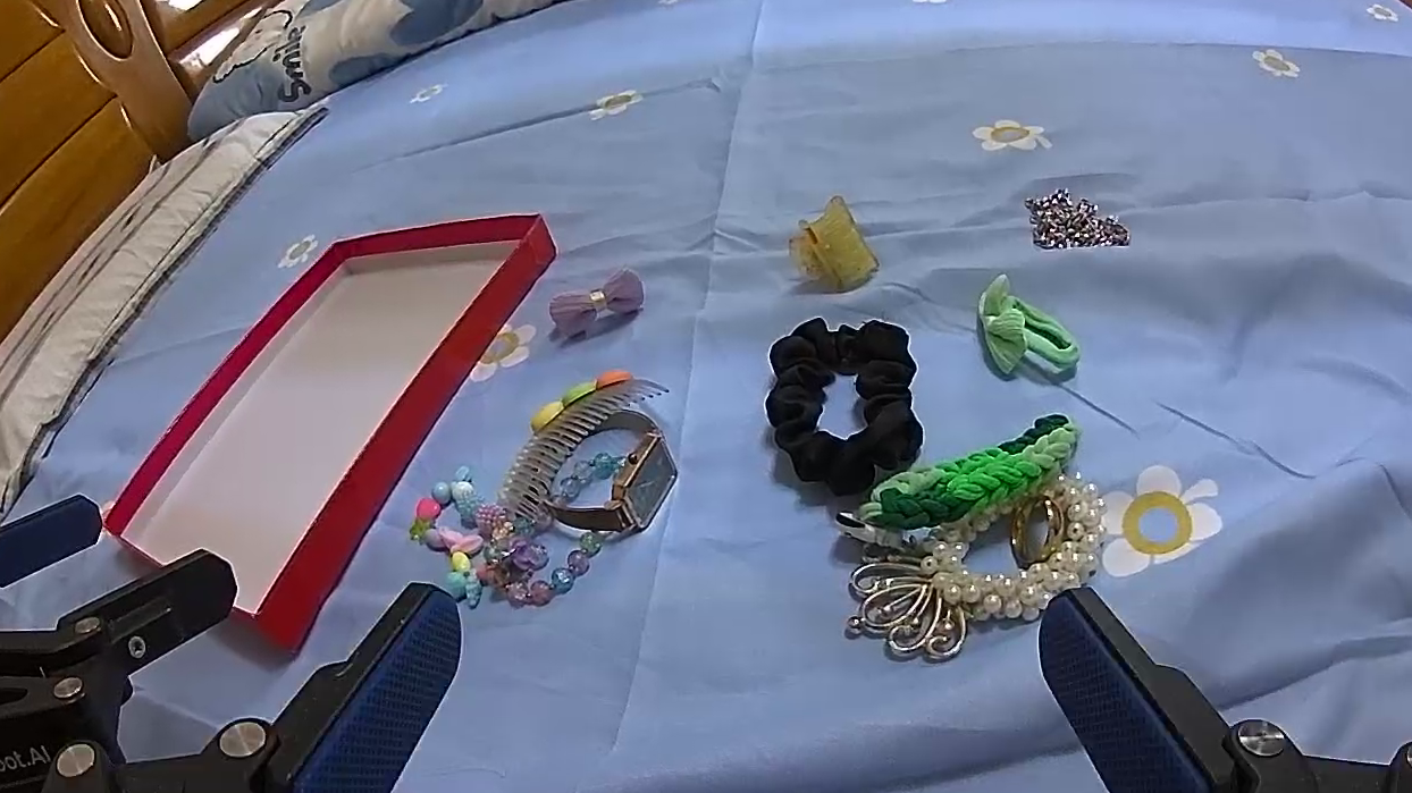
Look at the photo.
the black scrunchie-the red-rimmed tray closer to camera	The black scrunchie.
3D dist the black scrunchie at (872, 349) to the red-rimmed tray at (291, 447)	32.3 cm.
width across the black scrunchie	5.5 cm.
